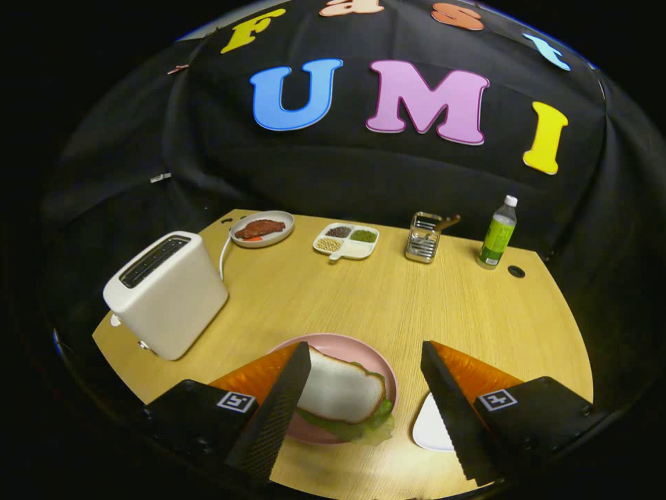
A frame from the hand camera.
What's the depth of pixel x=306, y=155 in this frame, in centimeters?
I'd say 68.1 centimeters.

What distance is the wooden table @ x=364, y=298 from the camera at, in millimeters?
416 millimeters, roughly.

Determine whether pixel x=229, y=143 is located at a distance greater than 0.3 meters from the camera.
Yes.

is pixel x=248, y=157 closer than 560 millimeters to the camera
No.

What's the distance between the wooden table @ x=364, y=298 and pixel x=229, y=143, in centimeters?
Roughly 80.6 centimeters.

